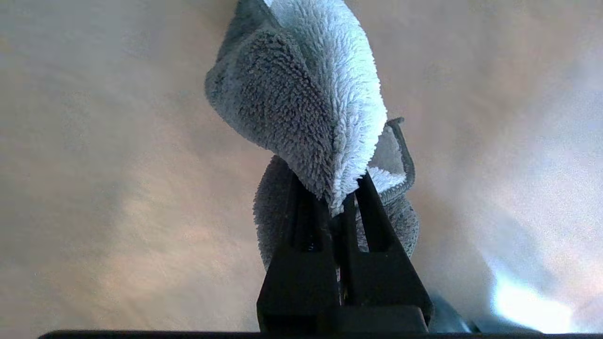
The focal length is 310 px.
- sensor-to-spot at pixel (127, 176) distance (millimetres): 296
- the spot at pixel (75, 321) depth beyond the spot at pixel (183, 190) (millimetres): 78
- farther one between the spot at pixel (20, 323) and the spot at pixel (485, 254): spot at pixel (485, 254)
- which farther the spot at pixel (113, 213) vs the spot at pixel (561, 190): spot at pixel (561, 190)
